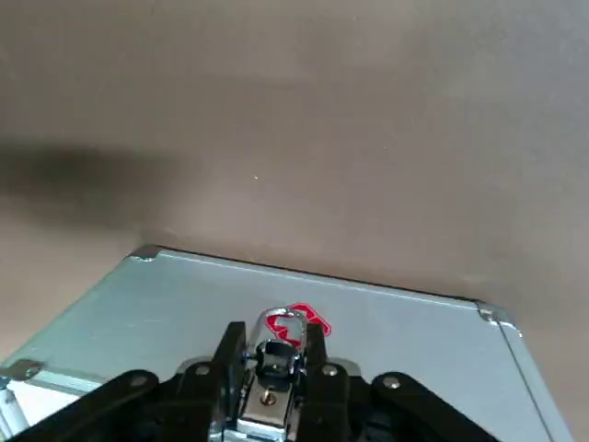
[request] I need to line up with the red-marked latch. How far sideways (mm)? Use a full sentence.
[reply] The lateral shift required before the jaws line up with the red-marked latch is 4 mm left.
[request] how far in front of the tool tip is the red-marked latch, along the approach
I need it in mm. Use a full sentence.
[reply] Along where the gripper points, the separation between its tips and the red-marked latch is 33 mm.
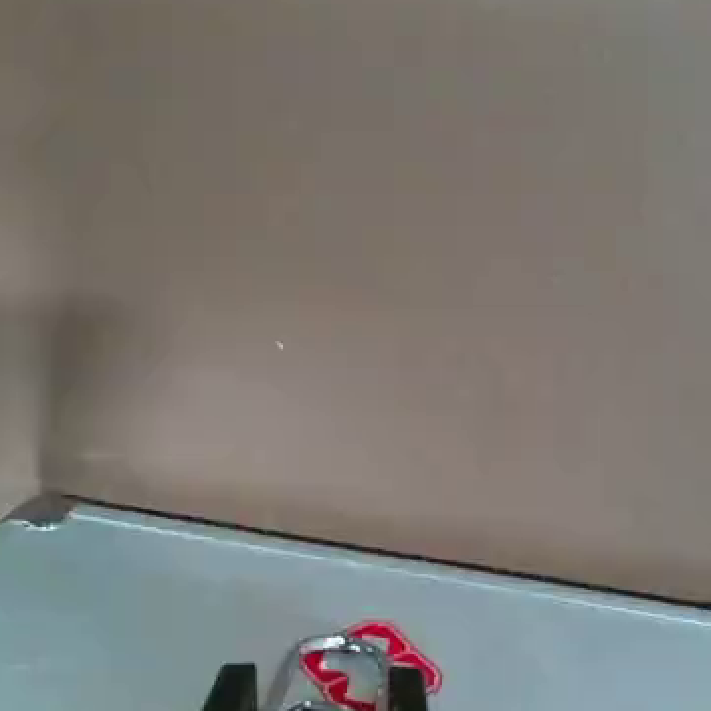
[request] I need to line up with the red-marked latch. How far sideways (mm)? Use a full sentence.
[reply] The lateral shift required before the jaws line up with the red-marked latch is 5 mm left.
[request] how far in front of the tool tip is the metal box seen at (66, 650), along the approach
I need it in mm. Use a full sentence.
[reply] Along where the gripper points, the separation between its tips and the metal box is 31 mm.
